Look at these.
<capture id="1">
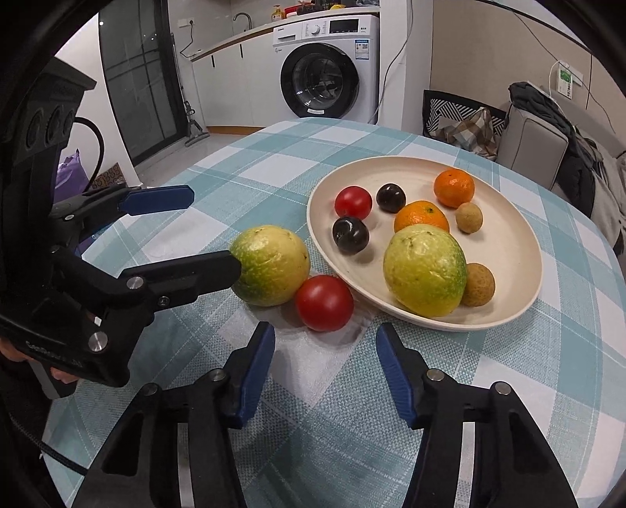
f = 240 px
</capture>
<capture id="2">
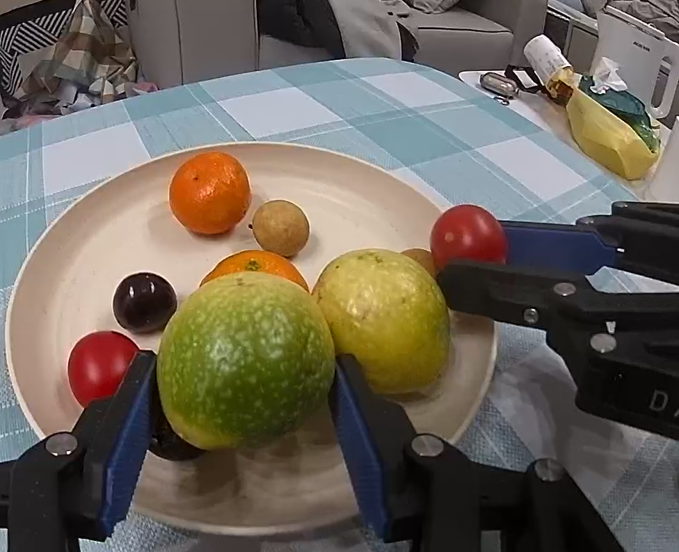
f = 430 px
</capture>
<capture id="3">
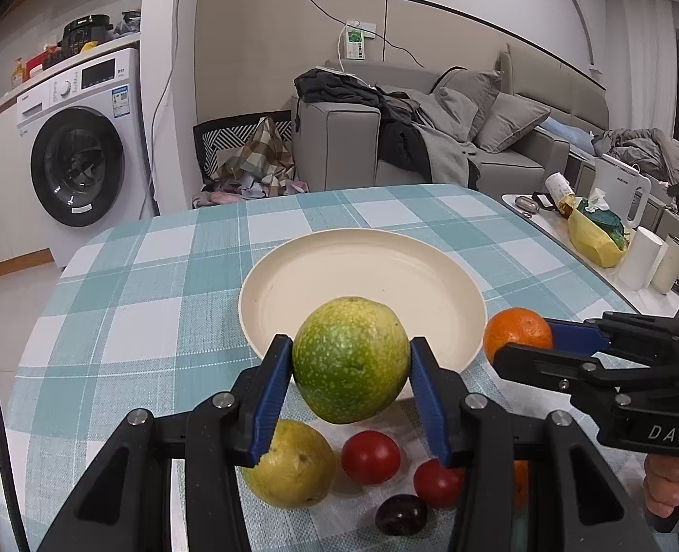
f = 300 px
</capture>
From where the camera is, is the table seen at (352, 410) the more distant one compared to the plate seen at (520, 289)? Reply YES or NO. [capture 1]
NO
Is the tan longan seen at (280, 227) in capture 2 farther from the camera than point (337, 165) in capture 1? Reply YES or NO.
NO
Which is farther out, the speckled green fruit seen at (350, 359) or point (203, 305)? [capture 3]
point (203, 305)
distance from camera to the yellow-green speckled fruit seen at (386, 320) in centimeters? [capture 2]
12.3 cm
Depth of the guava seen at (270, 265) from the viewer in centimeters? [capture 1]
12.0 cm
